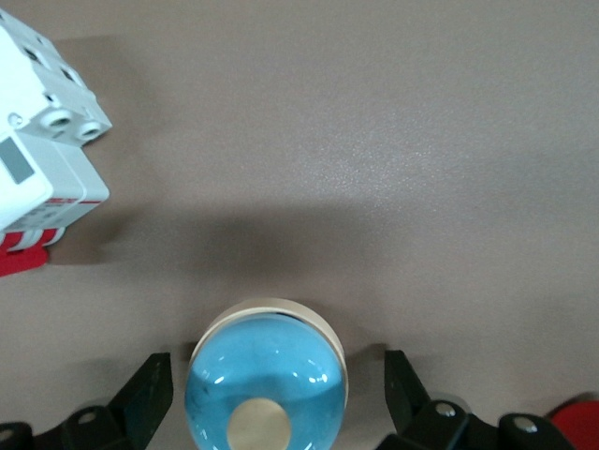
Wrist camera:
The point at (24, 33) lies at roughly 12.5 centimeters from the camera.
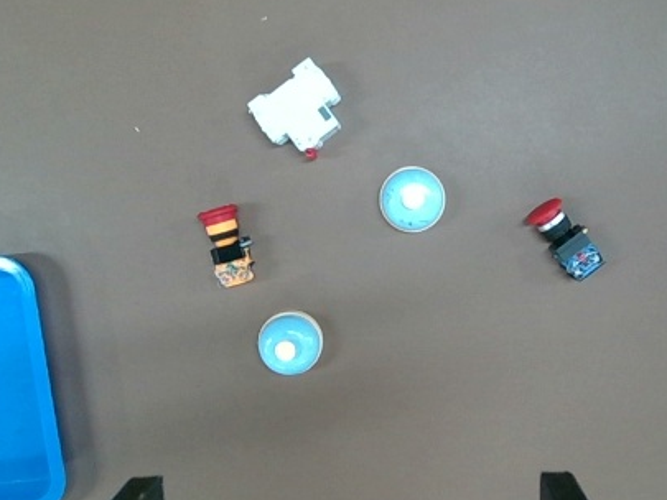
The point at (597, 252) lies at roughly 58.9 centimeters from the camera.
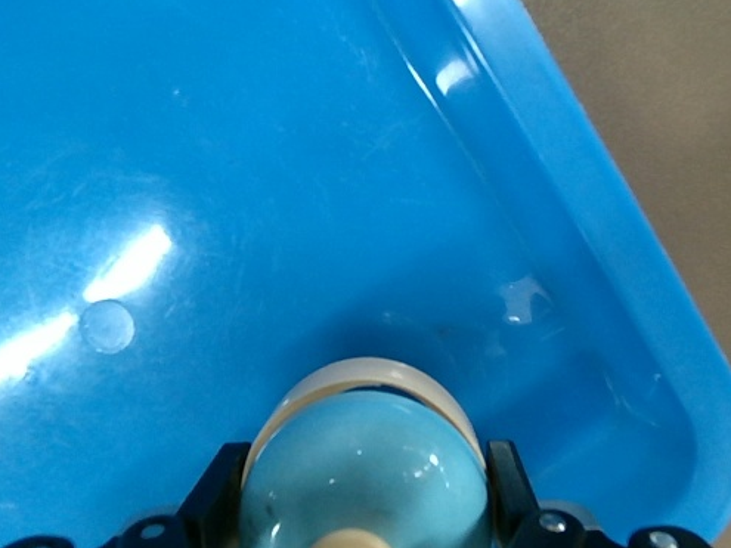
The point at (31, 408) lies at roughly 17.8 centimeters from the camera.
